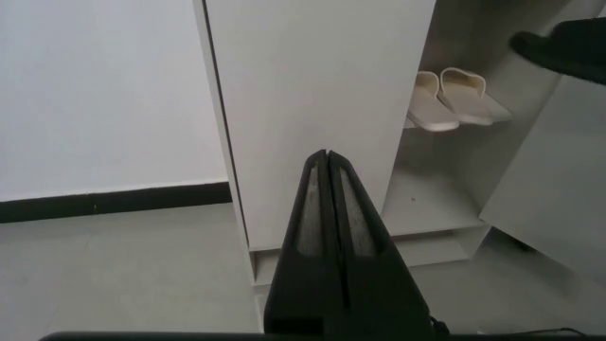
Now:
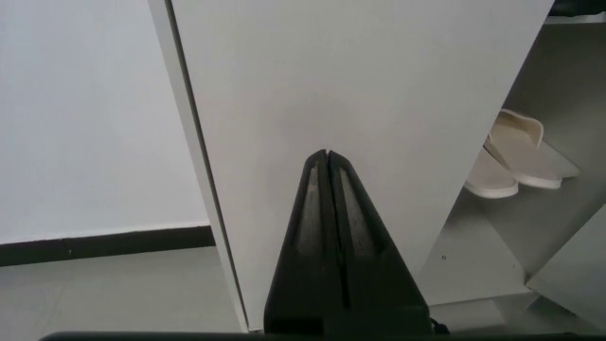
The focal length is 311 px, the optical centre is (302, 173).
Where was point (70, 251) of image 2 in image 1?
[95, 206]
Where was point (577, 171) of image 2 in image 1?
[509, 115]
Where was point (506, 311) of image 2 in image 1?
[465, 244]
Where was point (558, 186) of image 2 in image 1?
[490, 122]
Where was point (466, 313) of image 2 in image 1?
[434, 250]
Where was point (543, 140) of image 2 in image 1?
[486, 93]
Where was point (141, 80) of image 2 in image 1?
[162, 49]
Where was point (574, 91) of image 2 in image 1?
[506, 53]
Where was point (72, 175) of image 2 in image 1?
[101, 134]
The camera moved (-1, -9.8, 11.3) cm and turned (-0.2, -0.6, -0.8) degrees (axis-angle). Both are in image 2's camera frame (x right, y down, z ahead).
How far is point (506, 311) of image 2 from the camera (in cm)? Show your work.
Match in image 1: (465, 244)
Lens distortion: small
Corrected for the turn = (465, 244) rotated by (0.2, 0.6, 0.8) degrees = (468, 246)
Parallax in y = 246 - 311 = -65 px
Pixels from centre = 246 - 173 = 73 px
Depth = (focal length × move down - pixels from centre × move ahead) / parallax = (311 × (-9.8) - 73 × 11.3) / (-65) = (-3047.8 - 824.9) / (-65) = -3872.7 / (-65) = 59.6 cm
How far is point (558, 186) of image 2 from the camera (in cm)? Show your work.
Match in image 1: (490, 122)
Lens distortion: small
Corrected for the turn = (490, 122) rotated by (0.2, 0.6, 0.8) degrees = (495, 123)
Parallax in x = 495 - 558 = -63 px
Pixels from centre = 495 - 302 = 193 px
Depth = (focal length × move right - pixels from centre × move ahead) / parallax = (311 × (-1) - 193 × 11.3) / (-63) = (-311 - 2180.9) / (-63) = -2491.9 / (-63) = 39.6 cm
